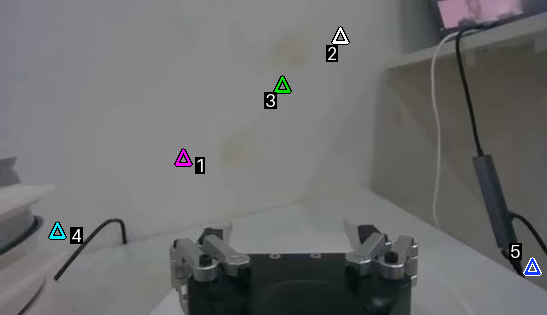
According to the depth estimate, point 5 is 697 millimeters from the camera.
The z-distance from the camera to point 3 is 591 millimeters.
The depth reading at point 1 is 570 millimeters.
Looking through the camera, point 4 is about 545 millimeters away.
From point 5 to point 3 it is 764 millimeters.
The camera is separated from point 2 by 604 millimeters.
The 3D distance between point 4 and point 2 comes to 699 millimeters.
